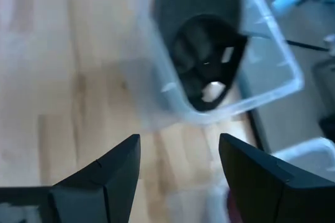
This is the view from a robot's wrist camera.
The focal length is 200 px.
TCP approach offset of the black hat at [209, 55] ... 0.251 m
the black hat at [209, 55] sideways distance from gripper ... Right: 0.062 m
